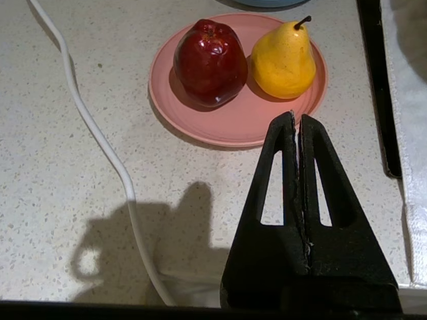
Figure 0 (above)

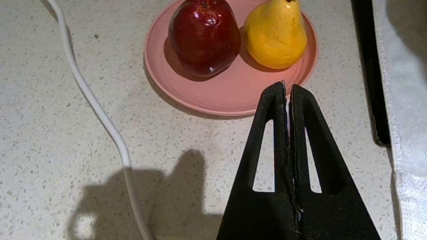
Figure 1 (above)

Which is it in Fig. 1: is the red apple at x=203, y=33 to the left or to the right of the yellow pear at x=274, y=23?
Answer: left
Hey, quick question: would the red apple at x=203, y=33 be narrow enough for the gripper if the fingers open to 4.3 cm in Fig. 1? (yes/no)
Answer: no
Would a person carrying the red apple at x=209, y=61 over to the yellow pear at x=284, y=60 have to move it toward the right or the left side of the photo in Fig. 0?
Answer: right
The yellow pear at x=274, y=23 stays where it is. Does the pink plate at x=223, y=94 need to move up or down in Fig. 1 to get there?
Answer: up
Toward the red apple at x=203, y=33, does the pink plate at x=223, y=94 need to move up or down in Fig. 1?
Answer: up
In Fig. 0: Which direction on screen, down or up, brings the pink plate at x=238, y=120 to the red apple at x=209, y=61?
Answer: up
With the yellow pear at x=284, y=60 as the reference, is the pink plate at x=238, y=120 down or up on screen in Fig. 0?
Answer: down
